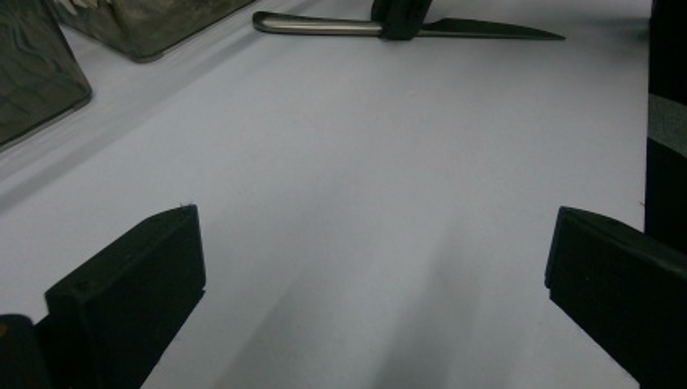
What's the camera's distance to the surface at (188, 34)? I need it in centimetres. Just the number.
21.3
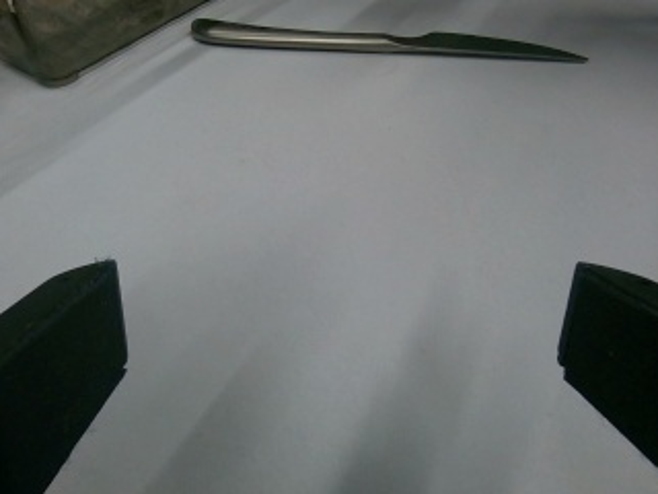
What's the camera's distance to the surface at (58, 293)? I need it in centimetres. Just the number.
6.7
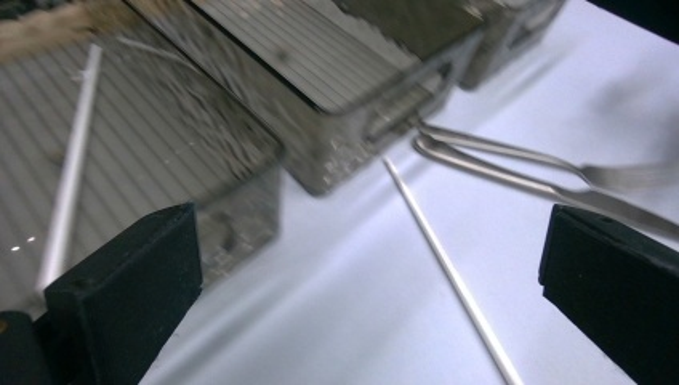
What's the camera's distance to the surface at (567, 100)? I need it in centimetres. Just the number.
32.4
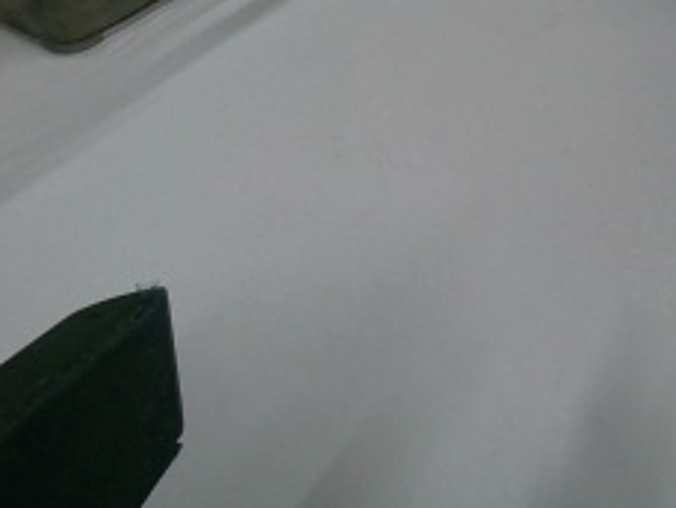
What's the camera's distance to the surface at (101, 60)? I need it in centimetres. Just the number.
21.9
